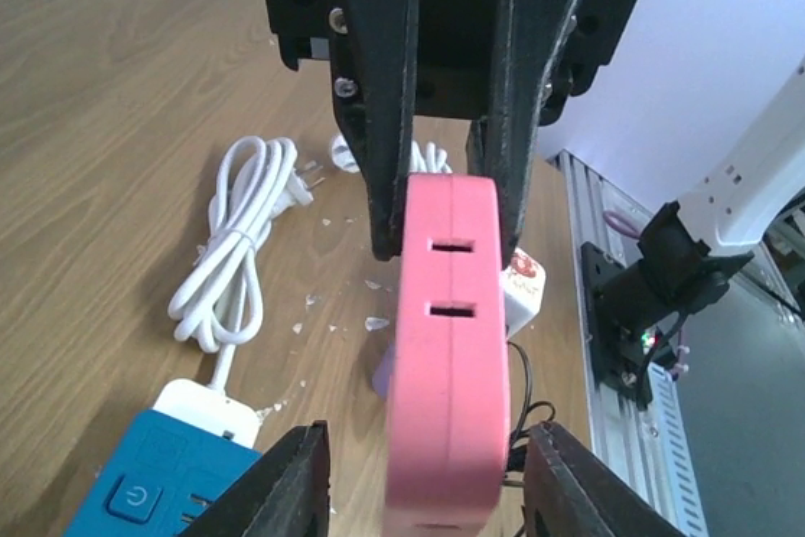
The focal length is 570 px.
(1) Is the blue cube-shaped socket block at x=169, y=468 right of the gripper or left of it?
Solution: left
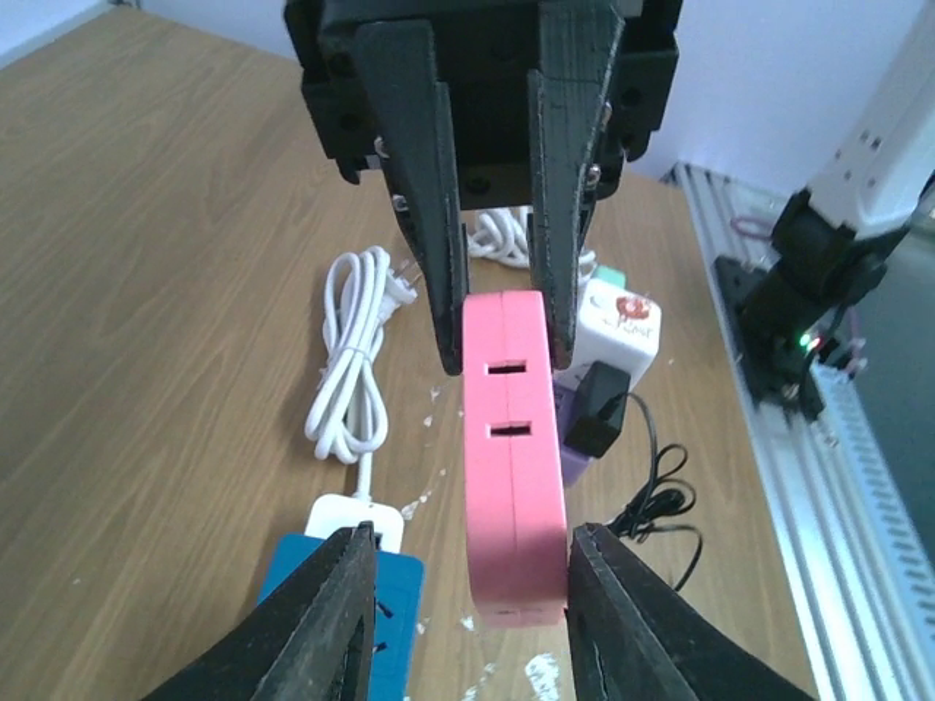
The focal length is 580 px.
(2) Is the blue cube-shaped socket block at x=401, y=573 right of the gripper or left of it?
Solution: left
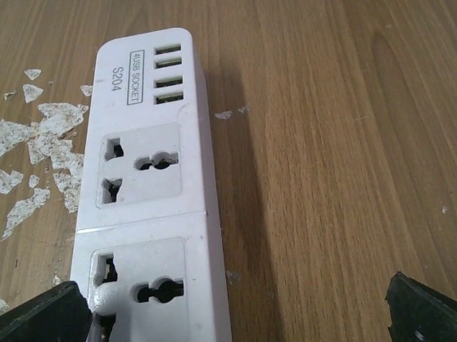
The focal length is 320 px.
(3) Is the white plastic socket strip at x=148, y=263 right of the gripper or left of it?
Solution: left
